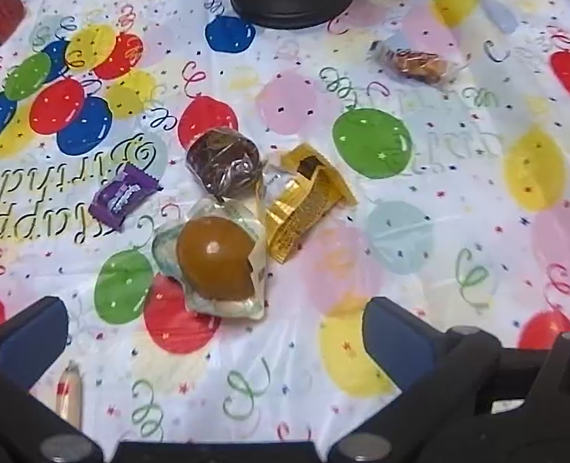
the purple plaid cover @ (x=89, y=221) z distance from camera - can't see any purple plaid cover
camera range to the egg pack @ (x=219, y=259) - 236 mm
